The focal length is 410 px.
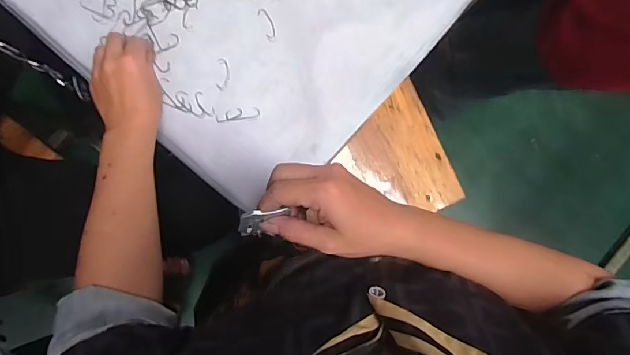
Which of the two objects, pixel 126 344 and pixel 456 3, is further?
pixel 456 3

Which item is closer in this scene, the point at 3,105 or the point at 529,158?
the point at 3,105

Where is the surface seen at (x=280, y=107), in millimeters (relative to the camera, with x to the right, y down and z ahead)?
(-44, -90, 531)

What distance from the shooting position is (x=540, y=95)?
1451mm

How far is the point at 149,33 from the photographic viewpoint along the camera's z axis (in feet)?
1.685

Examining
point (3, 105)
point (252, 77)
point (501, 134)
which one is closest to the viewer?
point (252, 77)

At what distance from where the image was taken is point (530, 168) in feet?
4.794

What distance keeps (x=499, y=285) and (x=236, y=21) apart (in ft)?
1.406

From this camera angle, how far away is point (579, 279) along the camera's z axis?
1.103 feet

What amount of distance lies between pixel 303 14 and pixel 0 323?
64.6 centimetres

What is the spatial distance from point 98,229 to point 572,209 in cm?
153.6

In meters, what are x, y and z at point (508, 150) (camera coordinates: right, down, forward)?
(0.681, -0.094, 1.448)

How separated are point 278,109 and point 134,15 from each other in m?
0.213

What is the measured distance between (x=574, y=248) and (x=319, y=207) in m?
1.443

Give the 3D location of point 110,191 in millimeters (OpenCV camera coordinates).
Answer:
(-205, 14, 412)

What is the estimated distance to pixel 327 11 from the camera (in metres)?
0.541

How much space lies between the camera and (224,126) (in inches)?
20.50

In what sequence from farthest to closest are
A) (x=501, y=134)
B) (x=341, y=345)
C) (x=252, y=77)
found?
(x=501, y=134) > (x=252, y=77) > (x=341, y=345)

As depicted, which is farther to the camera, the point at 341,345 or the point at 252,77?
the point at 252,77

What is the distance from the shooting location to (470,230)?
352mm

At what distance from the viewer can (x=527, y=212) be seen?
1433mm

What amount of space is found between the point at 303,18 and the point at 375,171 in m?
0.292

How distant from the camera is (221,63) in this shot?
0.524 meters
